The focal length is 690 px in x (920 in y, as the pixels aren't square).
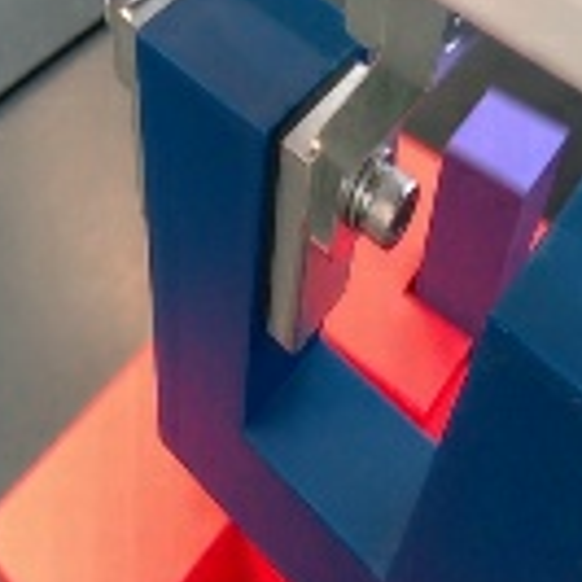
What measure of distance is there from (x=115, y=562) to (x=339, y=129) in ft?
0.479

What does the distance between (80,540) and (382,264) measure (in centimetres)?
14.9

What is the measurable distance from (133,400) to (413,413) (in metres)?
0.104

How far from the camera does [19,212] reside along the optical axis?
1.241 feet

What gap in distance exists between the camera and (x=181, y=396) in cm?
17.4

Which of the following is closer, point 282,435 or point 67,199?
point 282,435

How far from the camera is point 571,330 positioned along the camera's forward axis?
101 mm

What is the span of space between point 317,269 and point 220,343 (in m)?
0.028

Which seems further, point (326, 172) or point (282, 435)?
point (282, 435)

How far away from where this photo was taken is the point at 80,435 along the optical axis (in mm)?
240

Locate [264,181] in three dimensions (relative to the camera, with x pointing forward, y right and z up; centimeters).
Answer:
(12.1, -0.5, 1.4)

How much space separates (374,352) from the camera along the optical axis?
26.8 centimetres

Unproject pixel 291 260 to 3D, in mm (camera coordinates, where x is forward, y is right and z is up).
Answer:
(129, 0, 4)

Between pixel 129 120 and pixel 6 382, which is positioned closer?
pixel 6 382

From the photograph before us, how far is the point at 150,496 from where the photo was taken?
0.228 metres

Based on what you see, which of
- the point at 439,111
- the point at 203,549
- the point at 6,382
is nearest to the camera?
the point at 203,549

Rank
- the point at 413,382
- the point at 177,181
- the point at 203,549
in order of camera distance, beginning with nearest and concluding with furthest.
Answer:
the point at 177,181 < the point at 203,549 < the point at 413,382

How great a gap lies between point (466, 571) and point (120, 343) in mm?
237

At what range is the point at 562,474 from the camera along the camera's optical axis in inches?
4.03

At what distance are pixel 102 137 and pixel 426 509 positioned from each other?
337 millimetres

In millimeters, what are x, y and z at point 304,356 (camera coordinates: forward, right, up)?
(178, 3, -13)

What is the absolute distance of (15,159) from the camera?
0.403 meters

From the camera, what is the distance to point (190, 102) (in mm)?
124
